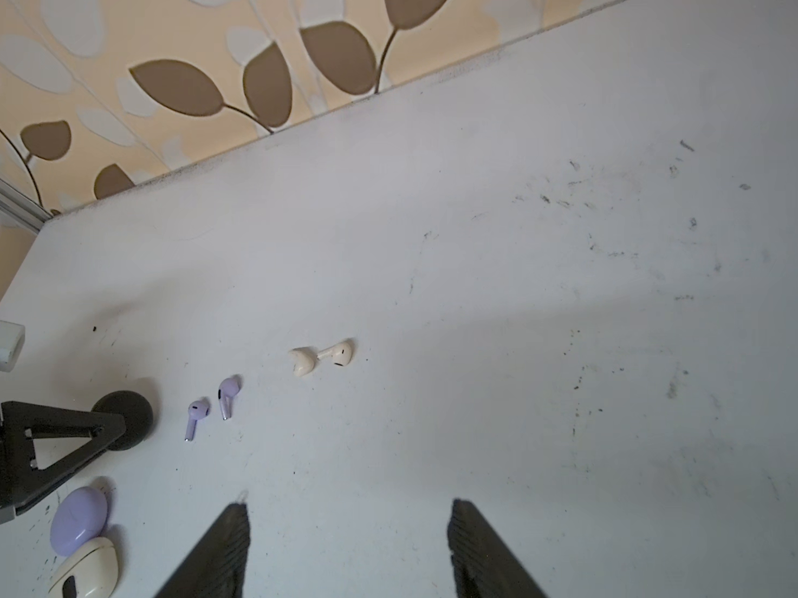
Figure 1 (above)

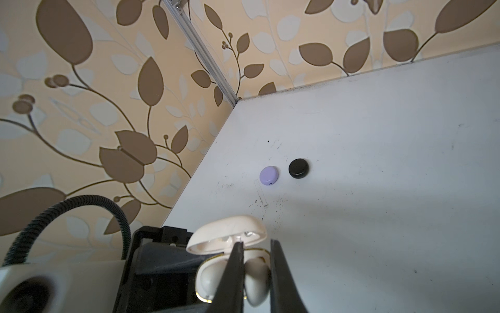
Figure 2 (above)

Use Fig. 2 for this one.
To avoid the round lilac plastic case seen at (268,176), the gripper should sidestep left.
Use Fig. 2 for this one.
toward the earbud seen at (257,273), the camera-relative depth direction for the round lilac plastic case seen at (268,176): closer
